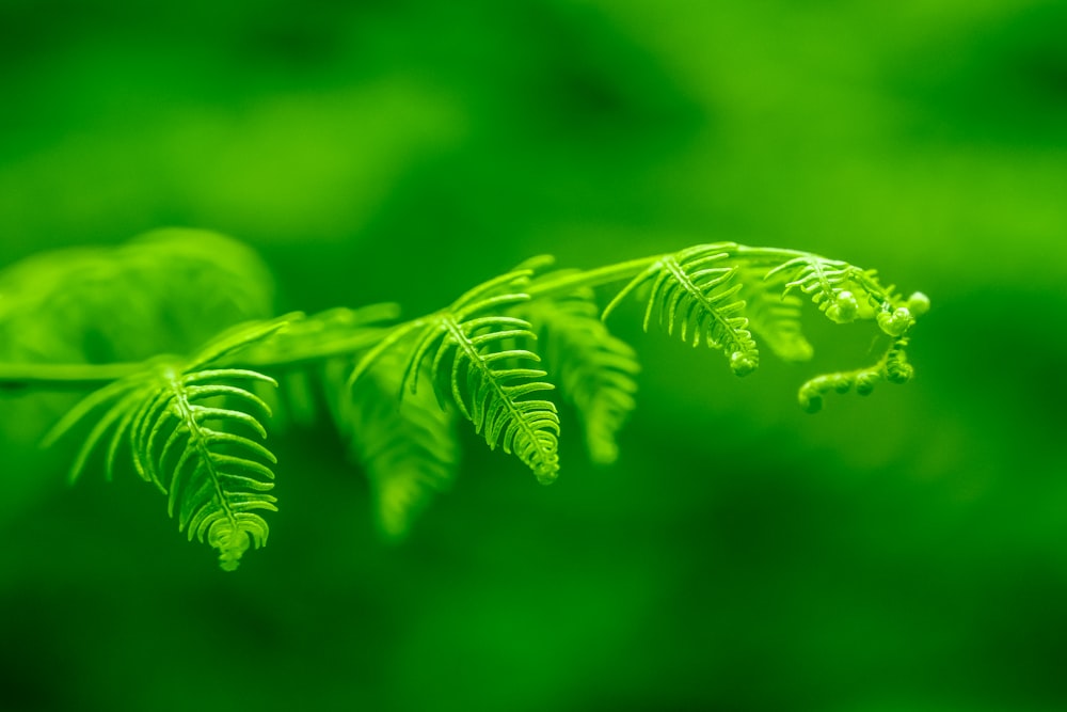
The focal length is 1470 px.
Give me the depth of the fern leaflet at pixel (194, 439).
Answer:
26.9 centimeters
